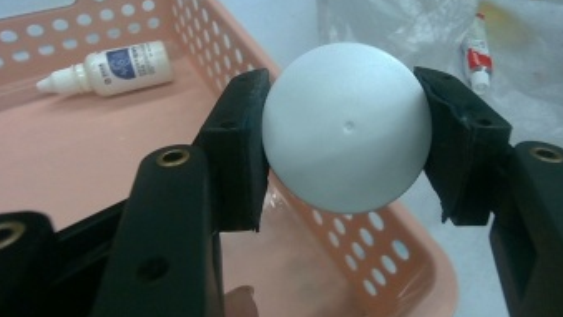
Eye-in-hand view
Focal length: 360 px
The real width of the small bottle near (118, 70) is roughly 0.03 m.
